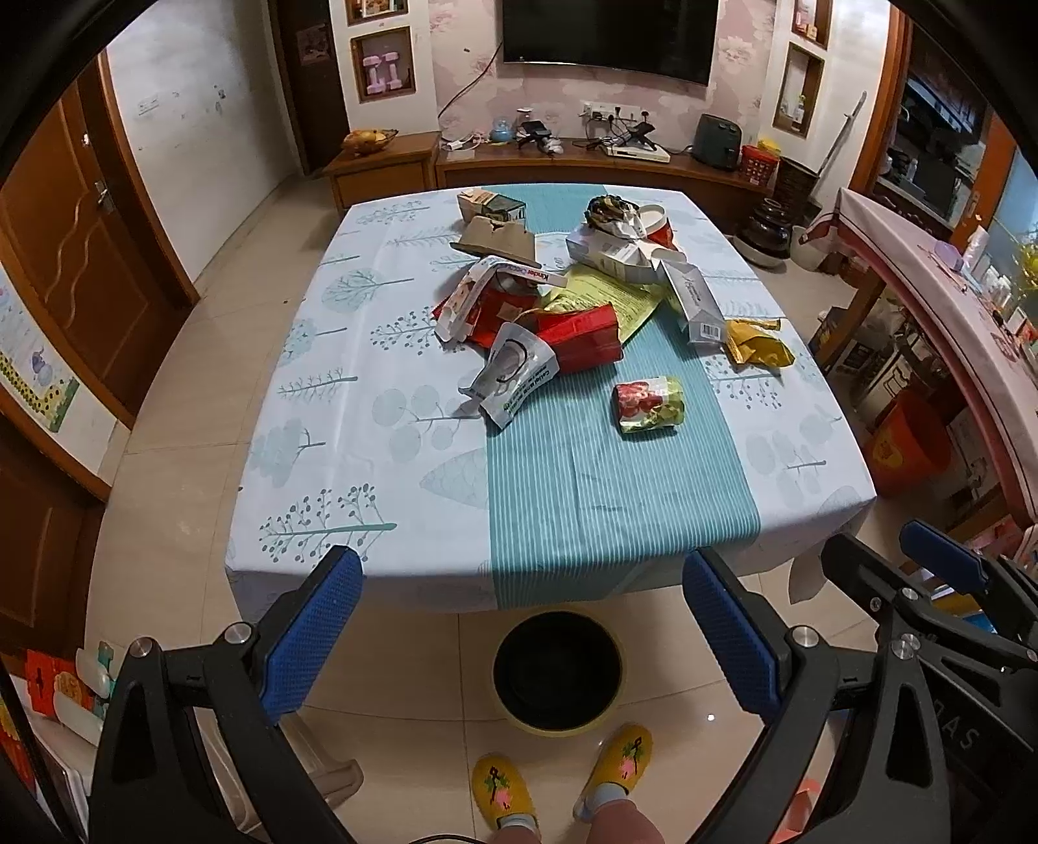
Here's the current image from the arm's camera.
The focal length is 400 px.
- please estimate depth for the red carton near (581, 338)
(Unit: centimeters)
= 33.4
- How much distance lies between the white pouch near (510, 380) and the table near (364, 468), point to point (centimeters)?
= 14.5
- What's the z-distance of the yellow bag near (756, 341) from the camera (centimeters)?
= 37.0
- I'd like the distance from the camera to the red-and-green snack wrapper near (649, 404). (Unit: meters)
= 0.328
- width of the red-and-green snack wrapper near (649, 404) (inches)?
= 1.8
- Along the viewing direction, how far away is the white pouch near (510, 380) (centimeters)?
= 33.6
